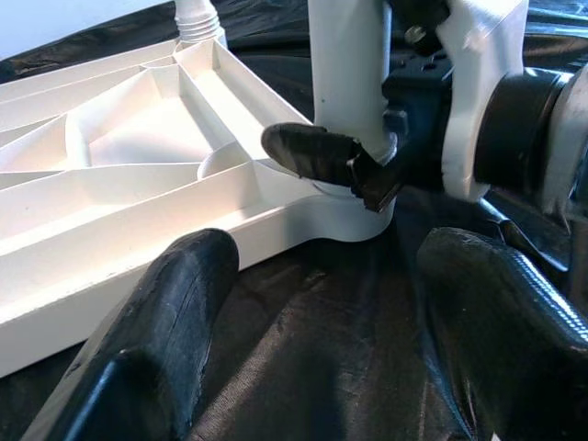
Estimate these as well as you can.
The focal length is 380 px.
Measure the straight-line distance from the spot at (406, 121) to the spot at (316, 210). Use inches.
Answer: 2.7
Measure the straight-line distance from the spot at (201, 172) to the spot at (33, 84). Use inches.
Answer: 8.7
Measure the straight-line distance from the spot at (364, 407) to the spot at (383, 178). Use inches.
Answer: 3.8
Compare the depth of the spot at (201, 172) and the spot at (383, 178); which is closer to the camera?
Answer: spot at (383, 178)
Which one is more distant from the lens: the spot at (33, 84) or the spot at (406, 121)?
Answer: spot at (33, 84)
